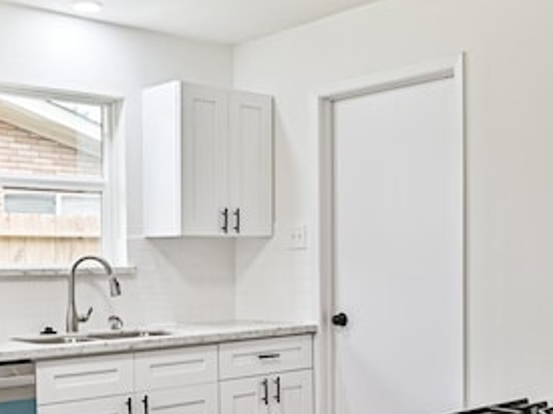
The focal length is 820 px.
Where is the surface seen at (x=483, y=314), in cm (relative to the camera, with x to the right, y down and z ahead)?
(86, 45, 340)

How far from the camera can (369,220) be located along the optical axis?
4024 mm

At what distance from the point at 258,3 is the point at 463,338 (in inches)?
71.4

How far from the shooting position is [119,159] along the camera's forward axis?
4305 millimetres

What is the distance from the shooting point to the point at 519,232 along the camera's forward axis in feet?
10.8

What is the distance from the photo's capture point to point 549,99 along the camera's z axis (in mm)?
3227

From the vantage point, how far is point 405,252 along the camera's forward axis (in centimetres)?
383

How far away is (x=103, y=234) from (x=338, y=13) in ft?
5.37

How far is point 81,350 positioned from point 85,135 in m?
1.45

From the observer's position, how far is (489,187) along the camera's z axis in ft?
11.2

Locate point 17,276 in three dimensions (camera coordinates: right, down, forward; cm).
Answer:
(-120, 32, 379)

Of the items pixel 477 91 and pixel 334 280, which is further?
pixel 334 280

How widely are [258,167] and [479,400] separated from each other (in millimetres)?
1726

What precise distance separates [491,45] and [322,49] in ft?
3.31

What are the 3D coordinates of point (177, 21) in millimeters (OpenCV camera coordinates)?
(-500, -938, 4217)

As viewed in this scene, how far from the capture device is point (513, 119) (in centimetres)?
335

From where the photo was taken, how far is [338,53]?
4.12 meters

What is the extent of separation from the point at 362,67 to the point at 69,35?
1.45 metres

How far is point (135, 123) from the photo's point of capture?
14.2 ft

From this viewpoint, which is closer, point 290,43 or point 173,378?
point 173,378

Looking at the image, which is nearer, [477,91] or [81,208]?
[477,91]
